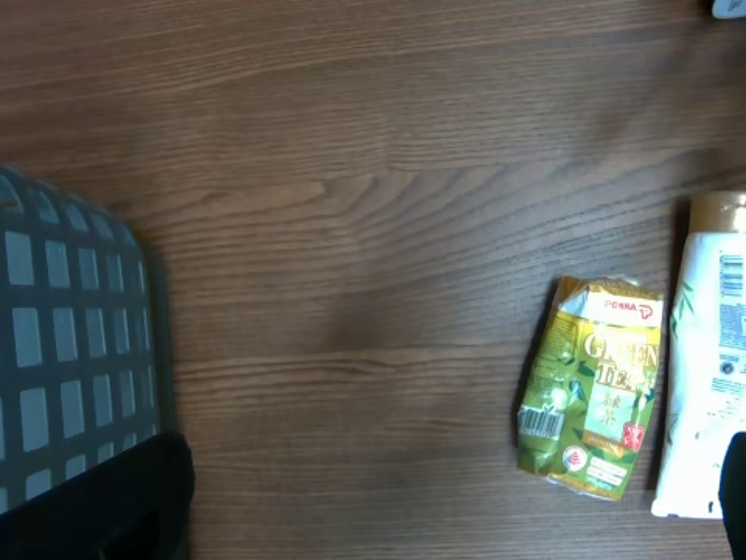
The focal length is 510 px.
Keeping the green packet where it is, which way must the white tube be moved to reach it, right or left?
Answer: left
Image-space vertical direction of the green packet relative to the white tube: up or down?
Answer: down
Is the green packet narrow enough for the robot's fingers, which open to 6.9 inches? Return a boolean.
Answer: true
